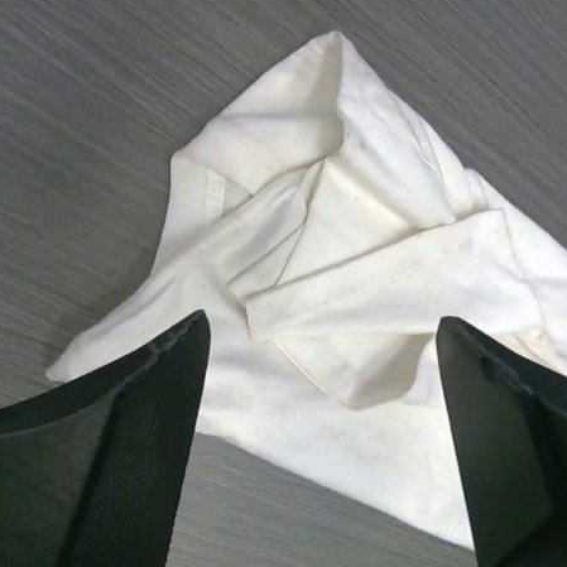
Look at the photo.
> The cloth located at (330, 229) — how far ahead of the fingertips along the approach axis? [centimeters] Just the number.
12.2
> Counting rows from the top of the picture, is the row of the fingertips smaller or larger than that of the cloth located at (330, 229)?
larger
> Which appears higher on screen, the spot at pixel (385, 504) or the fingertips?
the fingertips
